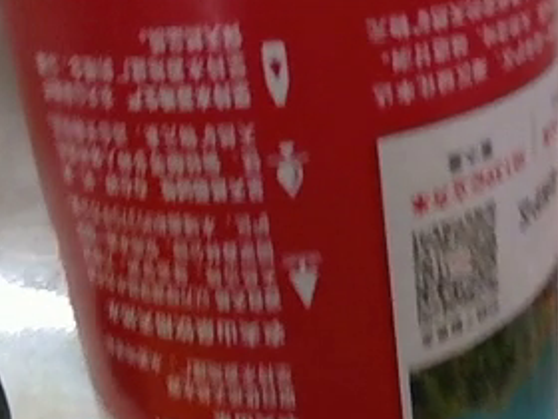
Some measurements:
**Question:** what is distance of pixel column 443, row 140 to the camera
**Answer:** 2.7 in.

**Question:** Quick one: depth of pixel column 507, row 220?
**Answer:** 3.0 in.

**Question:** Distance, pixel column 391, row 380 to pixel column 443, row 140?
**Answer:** 1.0 in.

